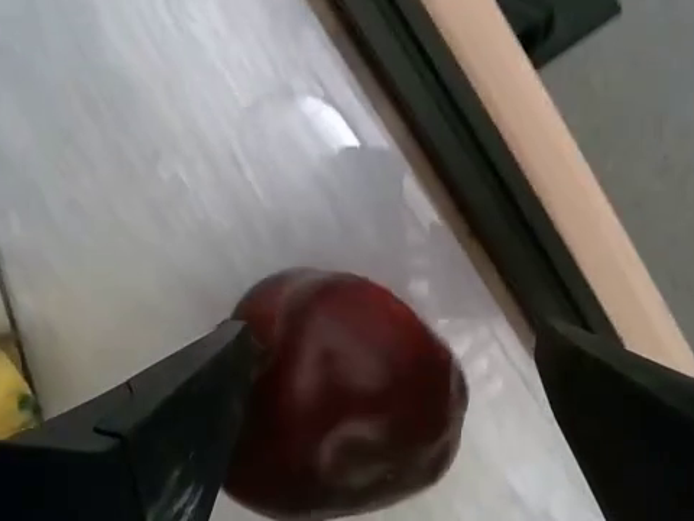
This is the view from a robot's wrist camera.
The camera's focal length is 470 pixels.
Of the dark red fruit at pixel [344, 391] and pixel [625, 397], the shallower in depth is pixel [625, 397].
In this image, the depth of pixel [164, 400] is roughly 6.9 cm.
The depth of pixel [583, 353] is 8.9 cm.
